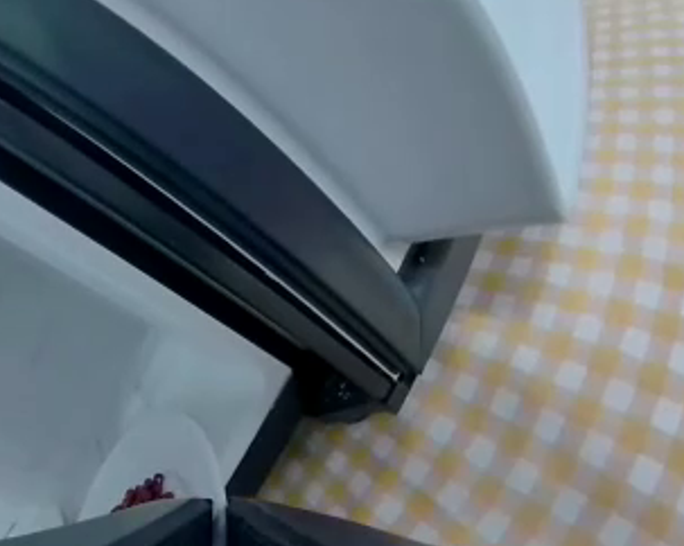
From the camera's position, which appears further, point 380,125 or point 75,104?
point 380,125

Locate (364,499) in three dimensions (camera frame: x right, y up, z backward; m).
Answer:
(0.017, -0.103, -0.142)

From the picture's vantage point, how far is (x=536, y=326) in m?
0.150

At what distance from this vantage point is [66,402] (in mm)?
223

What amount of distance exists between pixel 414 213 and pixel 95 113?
83mm

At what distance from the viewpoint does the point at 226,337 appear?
132 millimetres

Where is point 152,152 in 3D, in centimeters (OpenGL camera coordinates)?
(-3.7, 2.7, -6.3)

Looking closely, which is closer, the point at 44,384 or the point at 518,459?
the point at 518,459

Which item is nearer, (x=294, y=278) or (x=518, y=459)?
(x=294, y=278)

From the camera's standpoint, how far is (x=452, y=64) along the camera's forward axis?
6.2 cm

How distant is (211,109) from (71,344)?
28.0 centimetres

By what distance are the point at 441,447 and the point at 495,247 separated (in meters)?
0.104

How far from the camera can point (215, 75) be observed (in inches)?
2.80

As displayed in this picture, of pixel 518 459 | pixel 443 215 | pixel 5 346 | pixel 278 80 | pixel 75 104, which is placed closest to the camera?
pixel 75 104

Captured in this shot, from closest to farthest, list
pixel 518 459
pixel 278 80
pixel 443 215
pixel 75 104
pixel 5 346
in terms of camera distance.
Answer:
1. pixel 75 104
2. pixel 278 80
3. pixel 443 215
4. pixel 518 459
5. pixel 5 346

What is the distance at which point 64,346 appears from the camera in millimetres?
227

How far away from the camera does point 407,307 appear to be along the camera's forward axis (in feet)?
0.391

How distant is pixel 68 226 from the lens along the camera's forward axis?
0.088 meters

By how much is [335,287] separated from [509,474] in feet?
0.326

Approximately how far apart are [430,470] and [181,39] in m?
0.169

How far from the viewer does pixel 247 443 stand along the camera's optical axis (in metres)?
0.138

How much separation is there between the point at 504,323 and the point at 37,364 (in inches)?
13.49

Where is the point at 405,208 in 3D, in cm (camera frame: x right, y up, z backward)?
(1.8, 1.8, -10.1)
